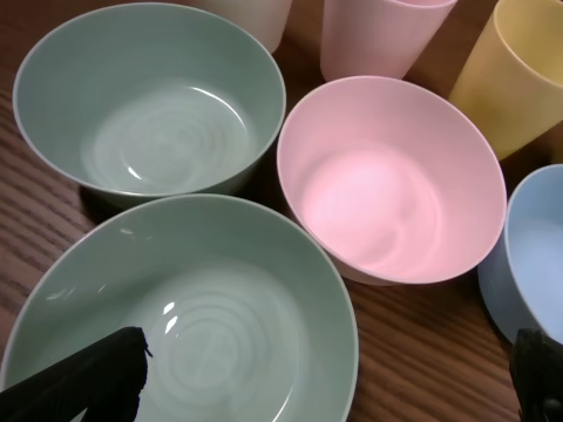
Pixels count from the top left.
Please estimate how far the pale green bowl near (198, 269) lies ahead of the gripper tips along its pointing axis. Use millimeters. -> 87 mm.
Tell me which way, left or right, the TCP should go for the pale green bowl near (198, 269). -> Left.
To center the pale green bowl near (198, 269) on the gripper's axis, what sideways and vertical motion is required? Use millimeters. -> 66 mm to the left and 37 mm down.
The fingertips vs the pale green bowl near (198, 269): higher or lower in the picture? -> Lower.
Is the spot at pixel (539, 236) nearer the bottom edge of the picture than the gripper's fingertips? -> No.
